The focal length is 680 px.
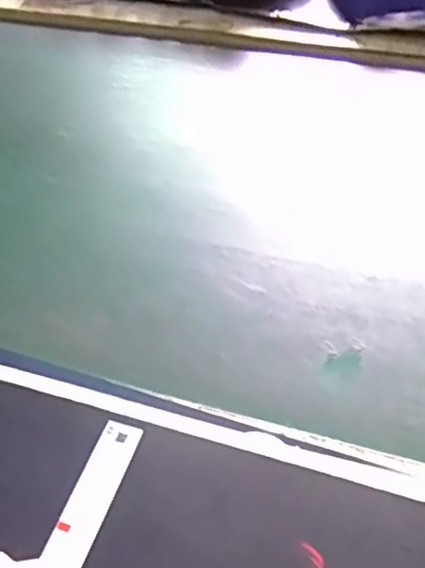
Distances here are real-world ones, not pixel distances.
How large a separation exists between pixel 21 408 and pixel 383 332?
0.811 ft

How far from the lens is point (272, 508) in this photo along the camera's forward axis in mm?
369

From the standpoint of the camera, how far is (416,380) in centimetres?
43.4

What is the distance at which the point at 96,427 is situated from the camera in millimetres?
416

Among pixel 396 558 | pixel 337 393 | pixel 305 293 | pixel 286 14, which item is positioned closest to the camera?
pixel 396 558

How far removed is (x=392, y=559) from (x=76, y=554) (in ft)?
0.564

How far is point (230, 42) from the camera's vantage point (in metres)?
0.724

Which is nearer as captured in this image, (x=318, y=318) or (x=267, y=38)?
(x=318, y=318)

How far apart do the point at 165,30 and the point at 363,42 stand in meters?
0.204

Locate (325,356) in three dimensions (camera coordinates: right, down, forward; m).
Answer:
(0.075, 0.049, 0.452)

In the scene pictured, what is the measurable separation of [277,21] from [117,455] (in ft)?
1.623

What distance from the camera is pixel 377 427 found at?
41.9cm

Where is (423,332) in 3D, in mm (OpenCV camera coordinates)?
(141, 33, 456)

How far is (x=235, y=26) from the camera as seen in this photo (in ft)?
2.334

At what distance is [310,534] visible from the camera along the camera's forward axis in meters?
0.362

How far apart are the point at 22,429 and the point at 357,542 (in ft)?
0.728

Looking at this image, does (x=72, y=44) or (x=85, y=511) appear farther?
(x=72, y=44)

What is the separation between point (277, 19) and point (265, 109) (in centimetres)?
8.8

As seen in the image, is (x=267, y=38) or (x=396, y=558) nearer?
(x=396, y=558)

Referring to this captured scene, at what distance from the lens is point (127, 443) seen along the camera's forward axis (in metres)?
0.410

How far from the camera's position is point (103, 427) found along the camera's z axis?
415mm

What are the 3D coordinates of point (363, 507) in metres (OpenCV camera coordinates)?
(0.084, 0.124, 0.370)

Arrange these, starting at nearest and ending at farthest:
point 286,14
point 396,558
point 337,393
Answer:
1. point 396,558
2. point 337,393
3. point 286,14
